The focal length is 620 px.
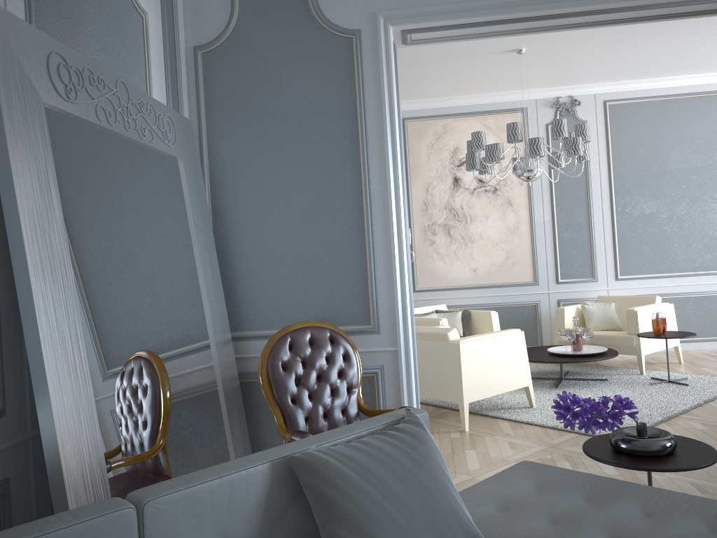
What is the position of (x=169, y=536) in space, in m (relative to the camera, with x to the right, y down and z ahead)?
(-0.34, 0.50, 1.13)

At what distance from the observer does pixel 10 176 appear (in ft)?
4.99

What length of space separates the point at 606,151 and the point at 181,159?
495 centimetres

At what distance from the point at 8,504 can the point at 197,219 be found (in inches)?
56.7

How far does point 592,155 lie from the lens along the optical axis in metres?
6.35

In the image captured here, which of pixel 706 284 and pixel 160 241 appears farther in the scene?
pixel 706 284

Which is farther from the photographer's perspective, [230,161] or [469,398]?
[469,398]

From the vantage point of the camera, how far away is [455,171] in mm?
6501

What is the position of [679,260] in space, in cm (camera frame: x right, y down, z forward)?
(324, 2, 626)

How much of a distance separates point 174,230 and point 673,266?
5431mm

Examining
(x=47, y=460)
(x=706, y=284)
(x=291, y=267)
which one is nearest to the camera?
(x=47, y=460)

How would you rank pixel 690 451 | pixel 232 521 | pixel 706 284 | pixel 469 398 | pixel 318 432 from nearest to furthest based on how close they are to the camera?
pixel 232 521, pixel 690 451, pixel 318 432, pixel 469 398, pixel 706 284

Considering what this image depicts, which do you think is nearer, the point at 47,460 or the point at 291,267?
the point at 47,460

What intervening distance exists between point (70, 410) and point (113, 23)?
1.47 meters

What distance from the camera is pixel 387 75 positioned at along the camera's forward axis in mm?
2946

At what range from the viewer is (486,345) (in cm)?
404

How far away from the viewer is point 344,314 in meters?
2.95

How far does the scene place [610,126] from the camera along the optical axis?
20.8ft

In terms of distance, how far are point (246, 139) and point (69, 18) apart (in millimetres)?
1082

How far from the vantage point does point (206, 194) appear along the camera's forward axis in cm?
301

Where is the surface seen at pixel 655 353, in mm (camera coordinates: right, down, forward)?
(2964, 950, 6192)

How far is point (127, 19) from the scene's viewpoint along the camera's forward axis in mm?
2429

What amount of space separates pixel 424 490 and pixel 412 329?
1.65 metres
